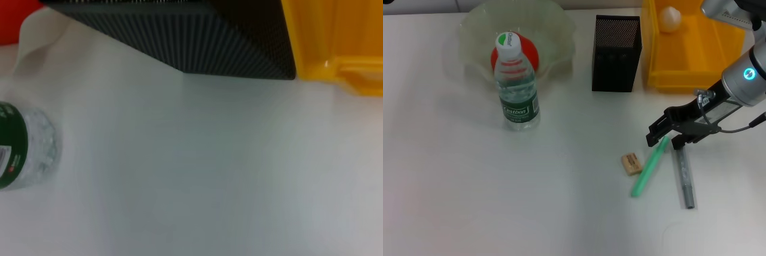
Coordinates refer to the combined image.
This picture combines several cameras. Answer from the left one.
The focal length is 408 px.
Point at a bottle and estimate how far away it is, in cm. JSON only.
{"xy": [20, 147], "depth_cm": 25.4}
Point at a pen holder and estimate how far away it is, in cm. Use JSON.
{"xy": [203, 31], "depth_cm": 15.1}
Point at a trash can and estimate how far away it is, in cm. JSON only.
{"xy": [358, 31], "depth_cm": 20.2}
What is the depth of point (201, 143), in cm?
23.9
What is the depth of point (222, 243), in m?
0.23
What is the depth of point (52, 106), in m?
0.29
